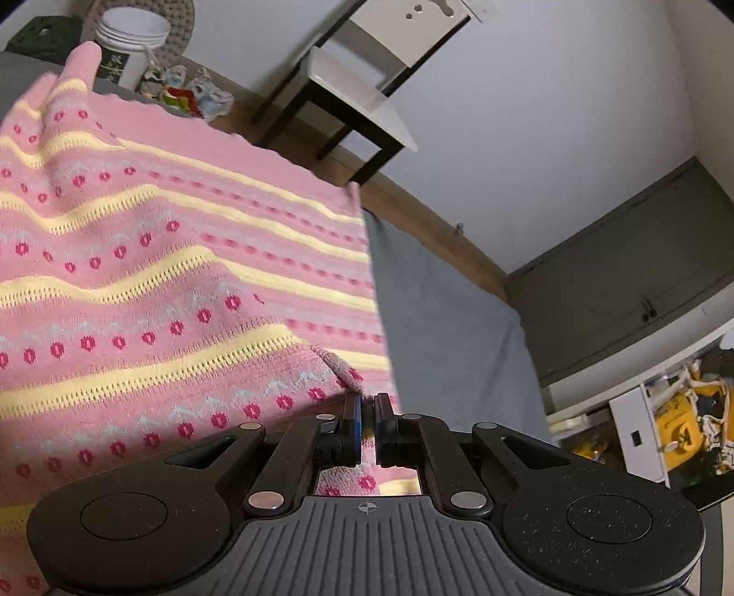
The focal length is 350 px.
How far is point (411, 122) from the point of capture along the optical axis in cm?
146.3

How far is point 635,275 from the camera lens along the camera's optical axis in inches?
74.15

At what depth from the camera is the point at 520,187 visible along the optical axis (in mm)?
1879

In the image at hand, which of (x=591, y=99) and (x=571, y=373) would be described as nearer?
(x=591, y=99)

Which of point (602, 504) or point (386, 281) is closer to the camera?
point (602, 504)

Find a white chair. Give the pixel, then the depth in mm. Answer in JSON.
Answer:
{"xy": [367, 76], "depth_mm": 1203}

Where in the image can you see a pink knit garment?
(150,256)

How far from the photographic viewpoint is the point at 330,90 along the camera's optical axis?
2.728 feet

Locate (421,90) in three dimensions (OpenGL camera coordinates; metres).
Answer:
(0.244, 0.932, -1.326)

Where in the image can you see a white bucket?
(132, 41)

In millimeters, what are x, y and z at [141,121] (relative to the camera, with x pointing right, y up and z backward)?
(-199, 161, -228)

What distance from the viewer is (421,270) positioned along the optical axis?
0.459 metres

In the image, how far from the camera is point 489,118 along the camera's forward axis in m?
1.469

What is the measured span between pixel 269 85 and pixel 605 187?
2182 mm

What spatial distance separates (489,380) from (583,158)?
6.430 feet

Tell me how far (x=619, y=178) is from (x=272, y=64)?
2.237 meters

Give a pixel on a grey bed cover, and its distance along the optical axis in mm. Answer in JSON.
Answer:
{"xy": [441, 321], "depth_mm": 432}

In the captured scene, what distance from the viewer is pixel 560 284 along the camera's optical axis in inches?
90.91

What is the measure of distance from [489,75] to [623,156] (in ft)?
3.891

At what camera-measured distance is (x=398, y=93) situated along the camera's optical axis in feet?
4.365

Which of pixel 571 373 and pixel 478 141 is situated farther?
pixel 571 373
